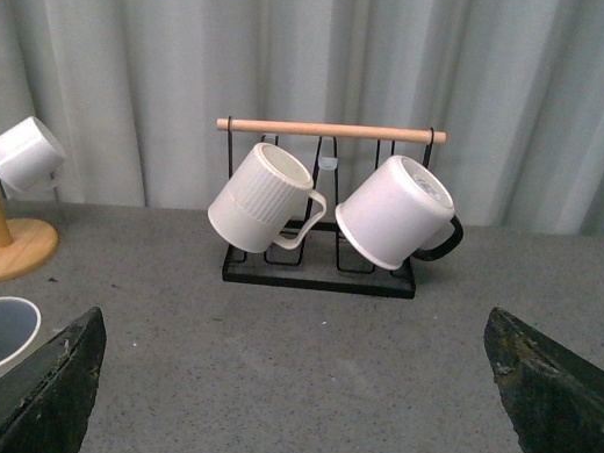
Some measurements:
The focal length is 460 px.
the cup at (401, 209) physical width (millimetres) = 109
